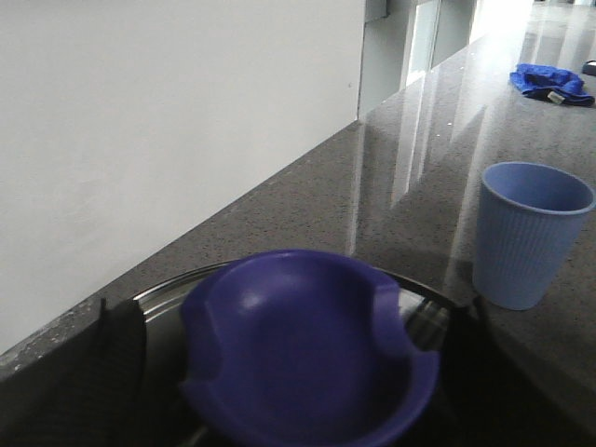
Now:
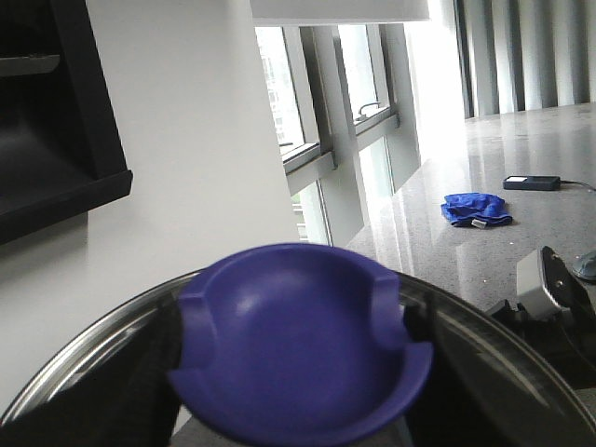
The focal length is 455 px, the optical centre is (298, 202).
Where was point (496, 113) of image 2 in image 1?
[569, 3]
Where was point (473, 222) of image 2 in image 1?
[550, 94]
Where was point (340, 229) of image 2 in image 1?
[371, 89]
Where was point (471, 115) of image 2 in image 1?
[541, 1]
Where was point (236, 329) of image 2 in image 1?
moved
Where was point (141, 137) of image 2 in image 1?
out of view
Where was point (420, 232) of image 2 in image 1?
[485, 94]
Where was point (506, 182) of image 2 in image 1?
[587, 65]
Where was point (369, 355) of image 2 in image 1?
on the gripper
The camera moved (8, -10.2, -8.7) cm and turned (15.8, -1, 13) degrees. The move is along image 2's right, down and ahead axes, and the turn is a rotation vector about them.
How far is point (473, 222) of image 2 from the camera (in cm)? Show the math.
Match in image 1: (550, 94)
Lens distortion: small
With the camera's turn undone = (550, 94) rotated by (-15.8, 1, -13) degrees = (534, 167)
Disparity in x = 534 - 473 = 61 px
Pixels from centre = 534 - 298 = 236 px
Depth = (focal length * move right - pixels from centre * move ahead) / disparity = (455 * 8 - 236 * (-8.7)) / 61 = (3640 - (-2053.2)) / 61 = 5693.2 / 61 = 93.3 cm
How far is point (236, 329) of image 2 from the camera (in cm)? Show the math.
Match in image 1: it moved, so can't triangulate
Depth ≈ 10.2 cm
